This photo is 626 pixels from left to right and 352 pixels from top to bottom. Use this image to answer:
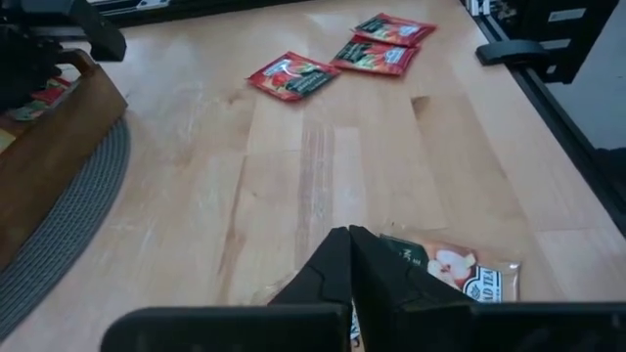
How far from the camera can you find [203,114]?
0.989 feet

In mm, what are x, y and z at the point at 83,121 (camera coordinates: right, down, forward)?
(-206, -51, 278)

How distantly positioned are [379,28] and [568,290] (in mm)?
299

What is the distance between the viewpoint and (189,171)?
0.833 feet

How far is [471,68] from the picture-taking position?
0.944ft

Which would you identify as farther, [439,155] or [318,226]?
[439,155]

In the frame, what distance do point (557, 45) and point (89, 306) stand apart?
2.081ft

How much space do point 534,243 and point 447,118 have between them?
0.114 m

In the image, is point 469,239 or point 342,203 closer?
point 469,239

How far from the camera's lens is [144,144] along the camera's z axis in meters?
0.286

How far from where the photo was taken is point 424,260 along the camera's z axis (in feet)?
0.572

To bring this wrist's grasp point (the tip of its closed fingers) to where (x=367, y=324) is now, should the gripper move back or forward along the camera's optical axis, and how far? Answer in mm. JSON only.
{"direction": "back", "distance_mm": 29}

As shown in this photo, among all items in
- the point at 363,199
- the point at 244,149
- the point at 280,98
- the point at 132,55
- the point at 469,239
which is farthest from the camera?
the point at 132,55

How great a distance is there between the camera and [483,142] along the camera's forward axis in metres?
0.229

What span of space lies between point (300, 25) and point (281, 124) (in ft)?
0.617

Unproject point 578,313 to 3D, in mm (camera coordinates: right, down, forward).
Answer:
(29, 15, 35)

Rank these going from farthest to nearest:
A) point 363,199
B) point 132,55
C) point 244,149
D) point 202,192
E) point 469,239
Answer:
point 132,55 > point 244,149 > point 202,192 > point 363,199 > point 469,239

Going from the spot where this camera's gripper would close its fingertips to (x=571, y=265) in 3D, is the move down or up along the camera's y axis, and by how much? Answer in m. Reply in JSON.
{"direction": "down", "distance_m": 0.026}

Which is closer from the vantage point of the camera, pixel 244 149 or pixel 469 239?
pixel 469 239

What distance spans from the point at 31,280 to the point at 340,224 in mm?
208

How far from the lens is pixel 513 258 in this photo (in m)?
0.172

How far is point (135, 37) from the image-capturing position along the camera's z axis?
0.452m

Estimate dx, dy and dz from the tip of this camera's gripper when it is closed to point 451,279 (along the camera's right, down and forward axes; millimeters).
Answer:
(61, 33, 56)

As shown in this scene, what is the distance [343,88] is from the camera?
0.975 ft

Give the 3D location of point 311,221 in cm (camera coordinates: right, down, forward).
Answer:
(-0.3, 2.7, 20.7)

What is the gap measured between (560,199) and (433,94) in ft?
0.420

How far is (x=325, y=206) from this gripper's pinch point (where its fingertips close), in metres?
0.103
